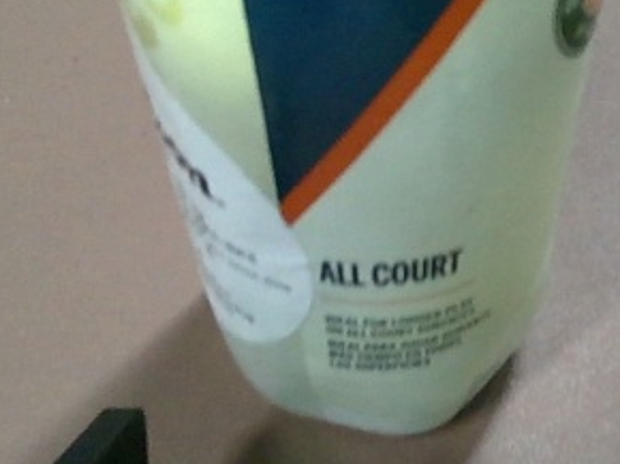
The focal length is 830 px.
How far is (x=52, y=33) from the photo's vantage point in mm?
266

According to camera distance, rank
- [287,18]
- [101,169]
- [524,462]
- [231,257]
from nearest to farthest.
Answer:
[287,18]
[231,257]
[524,462]
[101,169]

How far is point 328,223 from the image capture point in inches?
4.78

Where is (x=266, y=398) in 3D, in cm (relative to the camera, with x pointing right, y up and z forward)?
(-0.9, -3.7, 19.4)

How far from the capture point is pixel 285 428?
19.0 centimetres

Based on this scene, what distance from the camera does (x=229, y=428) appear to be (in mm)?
191

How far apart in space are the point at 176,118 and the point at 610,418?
0.12 m

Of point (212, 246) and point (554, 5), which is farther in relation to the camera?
point (212, 246)

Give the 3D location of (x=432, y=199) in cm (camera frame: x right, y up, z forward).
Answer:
(1.7, 0.5, 11.6)

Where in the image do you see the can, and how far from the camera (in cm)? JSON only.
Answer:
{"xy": [373, 13], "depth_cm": 9.2}

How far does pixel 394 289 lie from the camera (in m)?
0.13

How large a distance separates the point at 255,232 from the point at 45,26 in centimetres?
16.9

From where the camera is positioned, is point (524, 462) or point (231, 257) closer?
point (231, 257)

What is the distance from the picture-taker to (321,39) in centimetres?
9.5

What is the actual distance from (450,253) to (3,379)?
120 mm

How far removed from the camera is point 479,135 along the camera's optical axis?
11.0 cm

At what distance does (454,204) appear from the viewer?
118mm

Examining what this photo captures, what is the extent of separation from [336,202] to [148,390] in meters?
0.10
